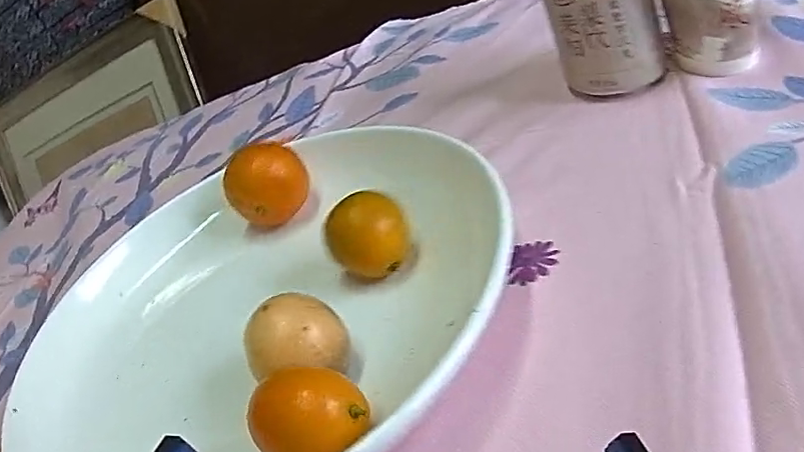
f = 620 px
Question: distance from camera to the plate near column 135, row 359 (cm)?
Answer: about 29.7 centimetres

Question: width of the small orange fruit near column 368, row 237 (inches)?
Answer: about 1.4 inches

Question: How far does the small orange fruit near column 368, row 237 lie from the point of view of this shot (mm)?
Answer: about 261 millimetres

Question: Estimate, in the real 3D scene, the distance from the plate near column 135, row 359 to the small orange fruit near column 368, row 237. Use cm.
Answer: about 14.2 centimetres

